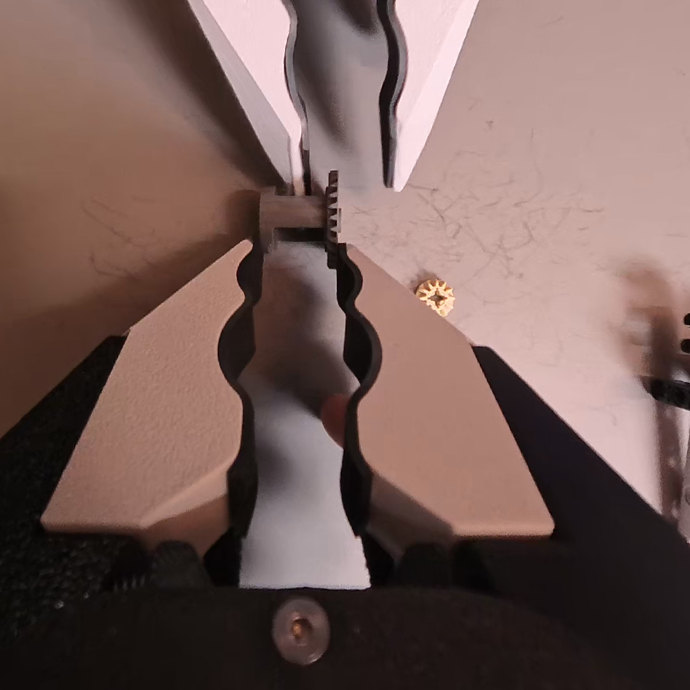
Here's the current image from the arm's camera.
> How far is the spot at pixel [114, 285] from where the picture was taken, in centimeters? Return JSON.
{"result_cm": 14.3}
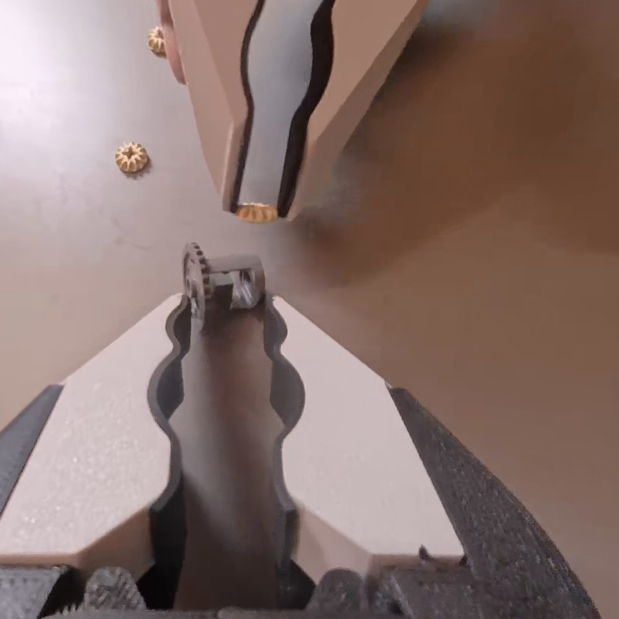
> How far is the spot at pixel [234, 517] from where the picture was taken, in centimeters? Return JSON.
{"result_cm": 13.7}
